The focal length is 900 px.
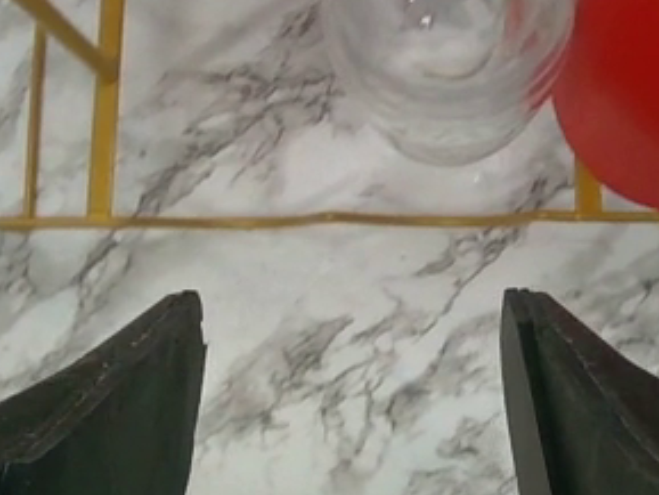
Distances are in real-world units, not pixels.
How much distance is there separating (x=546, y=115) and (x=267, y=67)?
151 mm

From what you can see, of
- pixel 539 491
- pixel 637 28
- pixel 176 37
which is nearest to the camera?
pixel 539 491

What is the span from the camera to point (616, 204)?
456 mm

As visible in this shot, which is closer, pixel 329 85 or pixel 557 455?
pixel 557 455

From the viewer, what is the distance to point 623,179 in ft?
0.856

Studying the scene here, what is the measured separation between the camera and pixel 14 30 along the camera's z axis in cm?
50.0

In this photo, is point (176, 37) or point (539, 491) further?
point (176, 37)

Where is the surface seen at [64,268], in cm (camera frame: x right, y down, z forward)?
(-14.0, 1.0, 48.6)

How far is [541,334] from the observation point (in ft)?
0.394

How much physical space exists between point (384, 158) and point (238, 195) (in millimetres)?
80

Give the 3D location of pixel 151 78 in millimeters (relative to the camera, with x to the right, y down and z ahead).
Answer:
(-96, -92, 489)

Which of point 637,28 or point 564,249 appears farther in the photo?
point 564,249

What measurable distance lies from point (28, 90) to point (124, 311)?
13.3 cm

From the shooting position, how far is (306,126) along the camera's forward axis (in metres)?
0.478

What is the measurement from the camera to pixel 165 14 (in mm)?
492

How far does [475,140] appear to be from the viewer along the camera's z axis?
24.9 centimetres

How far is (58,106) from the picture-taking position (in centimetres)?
49.4

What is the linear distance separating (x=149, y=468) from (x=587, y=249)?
0.372 metres

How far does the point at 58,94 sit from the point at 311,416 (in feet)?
0.726

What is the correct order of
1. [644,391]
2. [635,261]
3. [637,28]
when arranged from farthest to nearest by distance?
1. [635,261]
2. [637,28]
3. [644,391]

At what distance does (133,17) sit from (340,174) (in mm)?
145

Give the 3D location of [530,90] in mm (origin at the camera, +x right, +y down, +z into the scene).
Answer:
(54, -42, 234)

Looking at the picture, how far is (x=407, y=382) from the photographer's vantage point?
1.513 feet
